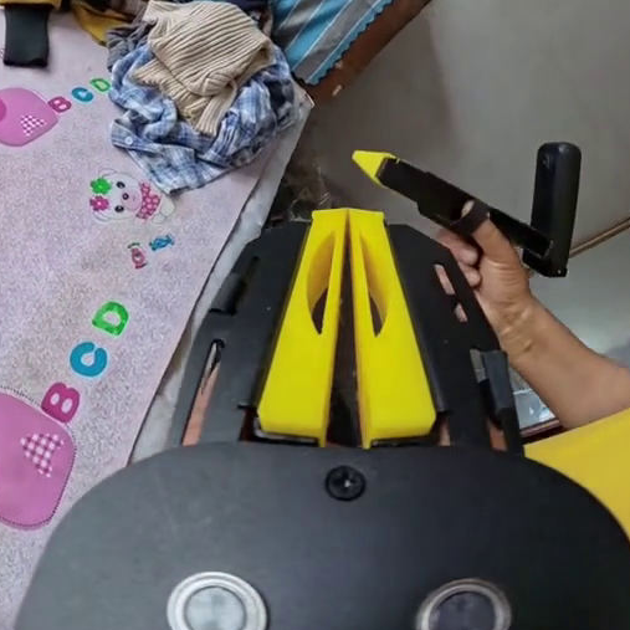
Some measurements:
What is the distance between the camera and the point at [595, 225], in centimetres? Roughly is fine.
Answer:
188 cm
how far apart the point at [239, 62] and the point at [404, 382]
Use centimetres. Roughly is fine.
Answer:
77 cm
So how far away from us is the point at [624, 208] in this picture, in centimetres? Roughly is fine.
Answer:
174 cm
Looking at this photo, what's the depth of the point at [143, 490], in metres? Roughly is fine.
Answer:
0.05 m
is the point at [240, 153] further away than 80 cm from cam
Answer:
nope
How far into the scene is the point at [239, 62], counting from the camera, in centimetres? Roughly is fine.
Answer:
60 cm
